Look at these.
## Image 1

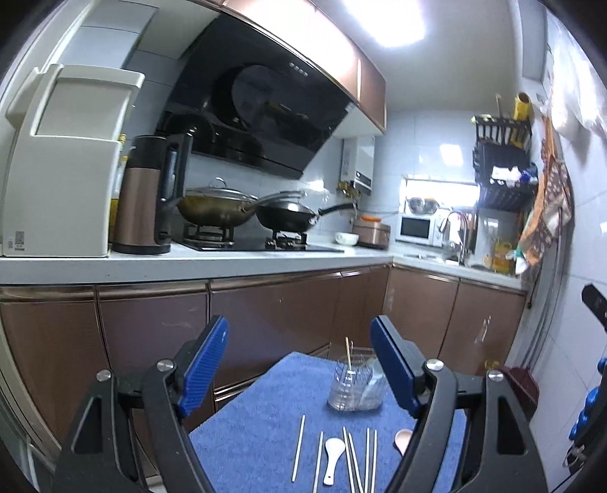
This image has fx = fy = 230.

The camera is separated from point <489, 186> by 93.1 cm.
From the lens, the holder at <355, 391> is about 46.8 cm away.
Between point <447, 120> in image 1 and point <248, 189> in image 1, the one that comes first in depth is point <248, 189> in image 1.
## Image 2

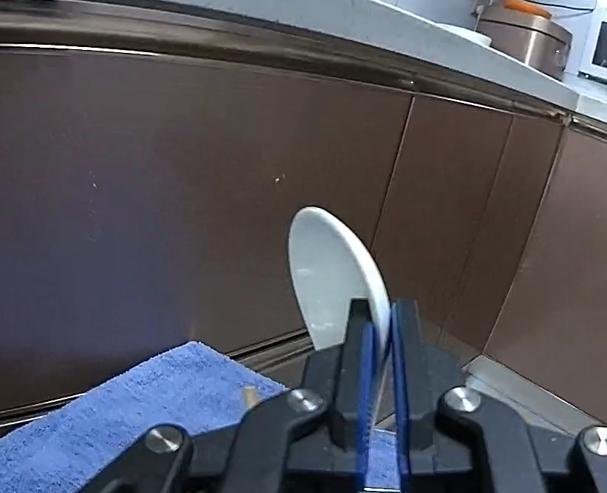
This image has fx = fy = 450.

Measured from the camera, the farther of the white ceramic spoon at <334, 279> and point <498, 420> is the white ceramic spoon at <334, 279>.
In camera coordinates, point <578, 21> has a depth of 119.1 cm.
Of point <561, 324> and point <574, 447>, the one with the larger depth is point <561, 324>.
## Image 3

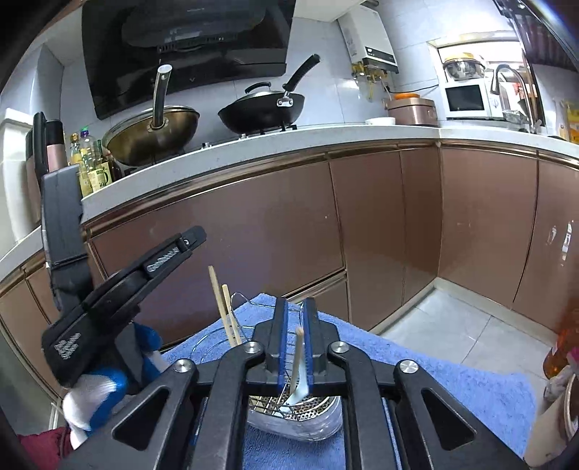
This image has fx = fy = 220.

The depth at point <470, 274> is 77.8 cm.
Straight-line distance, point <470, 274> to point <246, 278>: 95.4 cm.
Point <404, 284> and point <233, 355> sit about 88.5 cm from each other.
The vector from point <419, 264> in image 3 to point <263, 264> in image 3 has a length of 67.9 cm.
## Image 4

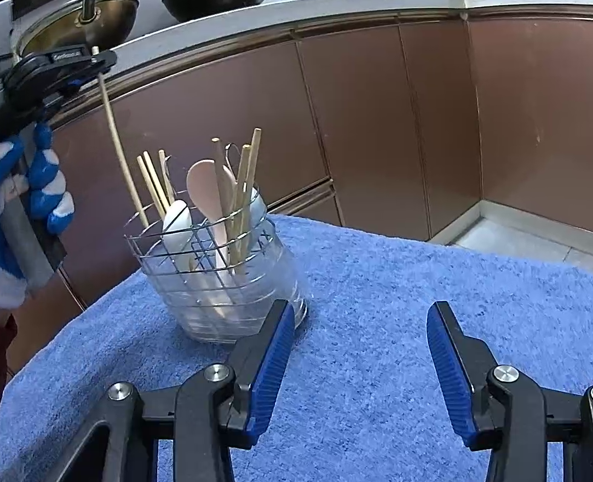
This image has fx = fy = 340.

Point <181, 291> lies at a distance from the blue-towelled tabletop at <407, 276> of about 21.9 cm.
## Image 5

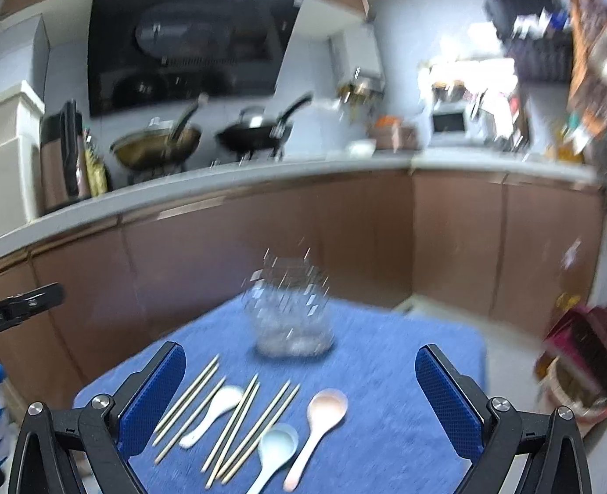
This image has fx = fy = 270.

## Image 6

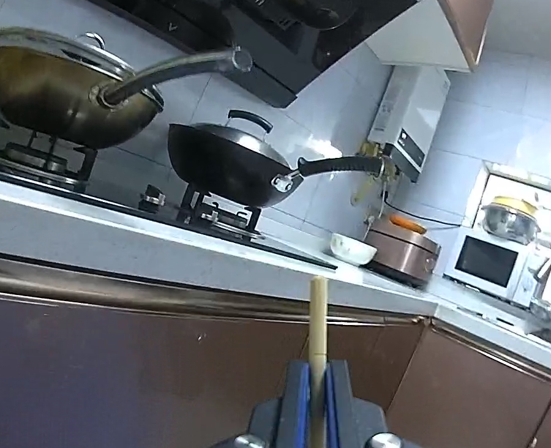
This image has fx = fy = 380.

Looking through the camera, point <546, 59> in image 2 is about 112.7 cm away.
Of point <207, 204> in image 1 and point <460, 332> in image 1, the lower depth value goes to point <207, 204> in image 1.
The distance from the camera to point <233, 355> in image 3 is 7.4 cm.
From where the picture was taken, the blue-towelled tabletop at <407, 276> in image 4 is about 32.8 cm away.
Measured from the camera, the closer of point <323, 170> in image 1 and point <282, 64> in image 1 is point <282, 64> in image 1.
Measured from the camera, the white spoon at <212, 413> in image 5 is 32.5 cm away.
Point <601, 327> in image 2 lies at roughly 85.9 cm from the camera.
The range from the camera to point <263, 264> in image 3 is 50.0 cm.
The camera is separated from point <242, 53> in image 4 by 52.7 cm.
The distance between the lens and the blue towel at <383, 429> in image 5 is 27.7 cm.
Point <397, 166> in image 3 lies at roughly 62.2 cm from the camera.
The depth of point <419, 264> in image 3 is 83.2 cm.
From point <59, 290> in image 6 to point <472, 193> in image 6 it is 169.1 cm.
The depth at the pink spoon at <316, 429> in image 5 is 28.8 cm.
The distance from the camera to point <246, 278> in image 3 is 48.9 cm.
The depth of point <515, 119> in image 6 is 149.8 cm.
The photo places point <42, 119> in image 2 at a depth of 25.3 cm.
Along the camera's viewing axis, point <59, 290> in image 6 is 29.6 cm out.
